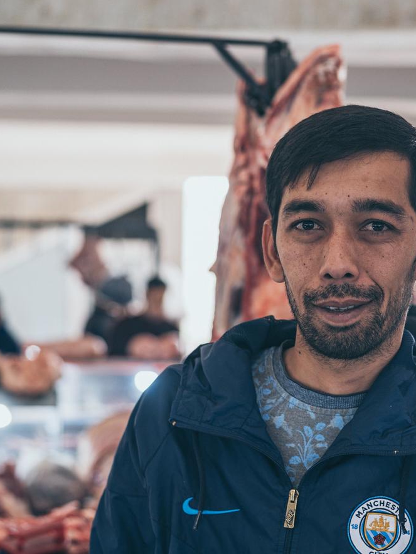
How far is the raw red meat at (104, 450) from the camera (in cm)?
308.2
